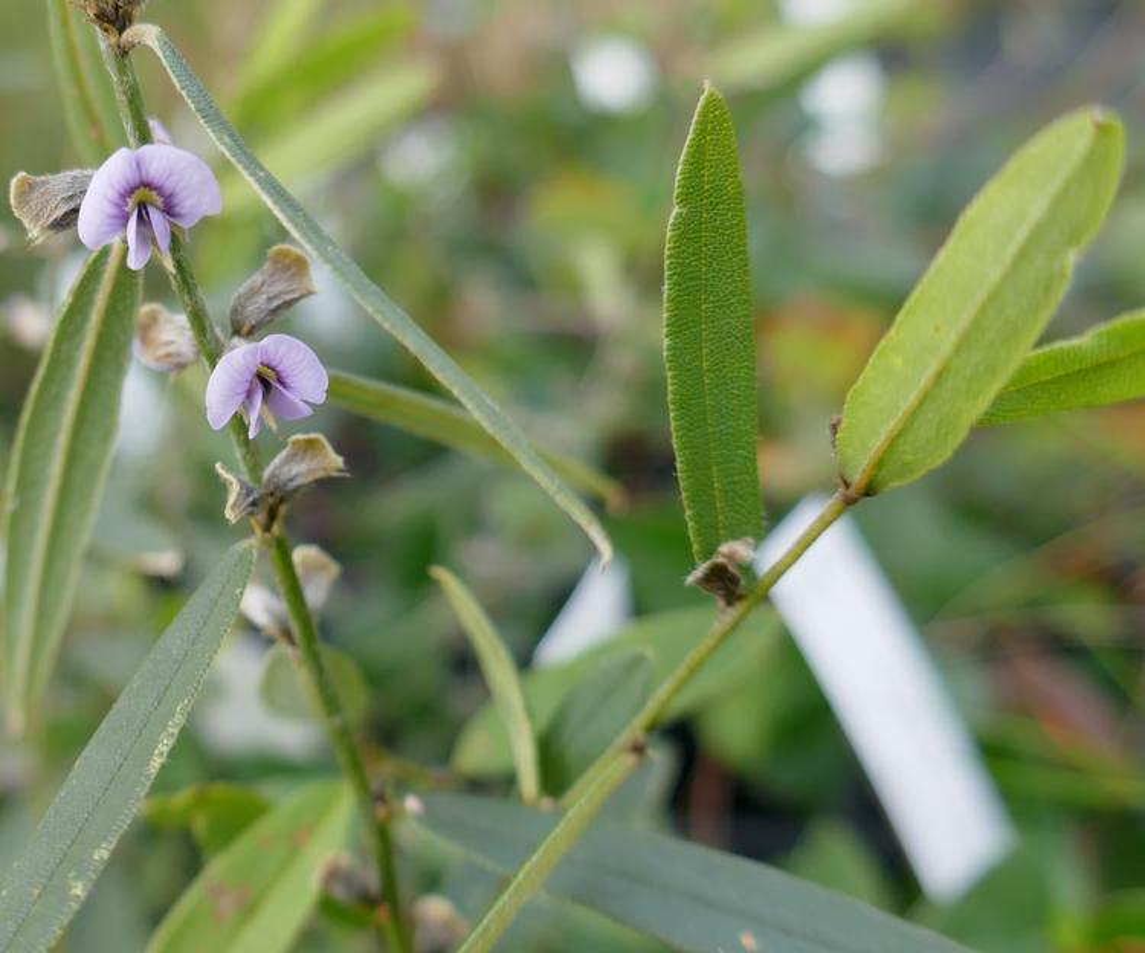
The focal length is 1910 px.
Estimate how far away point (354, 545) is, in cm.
43.0
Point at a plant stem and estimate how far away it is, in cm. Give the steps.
Position in the image: (278, 539)
Edges: (107, 45), (406, 949)
Size in pixels = sqrt((406 - 107)^2 + (949 - 45)^2) = 952 px
True size ≈ 9.1 cm
Depth = focal length * true size / size in pixels = 1910 * 9.1 / 952 = 18.3 cm
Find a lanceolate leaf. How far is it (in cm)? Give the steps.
Position in the image: (365, 287)
Edges: (132, 31), (608, 558)
Size in pixels = sqrt((608 - 132)^2 + (558 - 31)^2) = 710 px
True size ≈ 5.8 cm
Depth = focal length * true size / size in pixels = 1910 * 5.8 / 710 = 15.6 cm
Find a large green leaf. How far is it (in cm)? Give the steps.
Position in the image: (678, 886)
Edges: (422, 817), (962, 950)
Size in pixels = sqrt((962 - 422)^2 + (950 - 817)^2) = 556 px
True size ≈ 5.4 cm
Depth = focal length * true size / size in pixels = 1910 * 5.4 / 556 = 18.6 cm
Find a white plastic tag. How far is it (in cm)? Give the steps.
Position in the image: (890, 706)
Edges: (793, 510), (976, 880)
Size in pixels = sqrt((976 - 793)^2 + (880 - 510)^2) = 413 px
True size ≈ 6.9 cm
Depth = focal length * true size / size in pixels = 1910 * 6.9 / 413 = 31.9 cm
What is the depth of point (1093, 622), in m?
0.414
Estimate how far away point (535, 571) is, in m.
0.398
